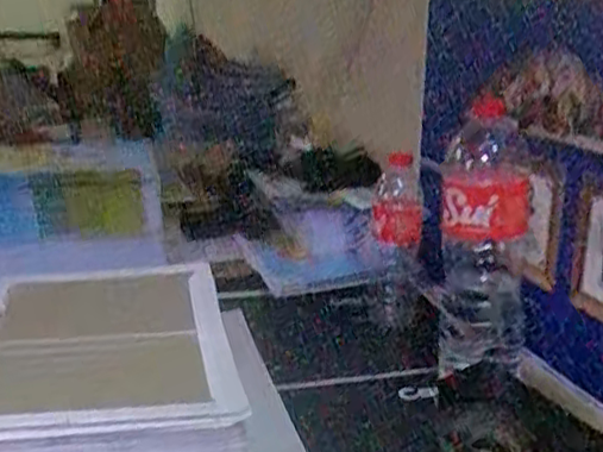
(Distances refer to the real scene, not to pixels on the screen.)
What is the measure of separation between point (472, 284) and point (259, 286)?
363 millimetres

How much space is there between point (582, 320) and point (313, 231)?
1.563 ft

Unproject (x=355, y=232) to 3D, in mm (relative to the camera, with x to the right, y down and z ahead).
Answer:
(80, 10, 1153)

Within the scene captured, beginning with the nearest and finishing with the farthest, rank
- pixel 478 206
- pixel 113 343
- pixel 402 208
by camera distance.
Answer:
pixel 113 343 → pixel 478 206 → pixel 402 208

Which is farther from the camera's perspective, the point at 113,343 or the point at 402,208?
the point at 402,208

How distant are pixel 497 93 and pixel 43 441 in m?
0.580

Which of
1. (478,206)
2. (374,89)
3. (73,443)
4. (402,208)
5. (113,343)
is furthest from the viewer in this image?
(374,89)

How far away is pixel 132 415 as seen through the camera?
51.0cm

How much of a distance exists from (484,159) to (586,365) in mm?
252

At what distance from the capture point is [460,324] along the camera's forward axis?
0.836 m

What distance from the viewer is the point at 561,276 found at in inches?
33.30

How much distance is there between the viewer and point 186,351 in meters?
0.680

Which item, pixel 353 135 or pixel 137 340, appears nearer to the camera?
pixel 137 340

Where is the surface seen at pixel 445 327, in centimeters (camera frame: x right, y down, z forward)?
(15.4, 10.9, 83.4)

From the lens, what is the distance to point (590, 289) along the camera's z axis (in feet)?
2.650

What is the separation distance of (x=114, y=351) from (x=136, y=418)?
162mm

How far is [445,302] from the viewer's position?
2.679 ft

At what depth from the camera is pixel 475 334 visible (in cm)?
84.4

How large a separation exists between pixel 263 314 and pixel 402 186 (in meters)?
0.280

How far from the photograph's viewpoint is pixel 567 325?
83.4 cm

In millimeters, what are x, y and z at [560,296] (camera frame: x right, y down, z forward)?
(281, 77, 847)

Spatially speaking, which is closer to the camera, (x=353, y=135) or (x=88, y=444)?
(x=88, y=444)

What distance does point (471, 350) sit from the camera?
0.852 meters
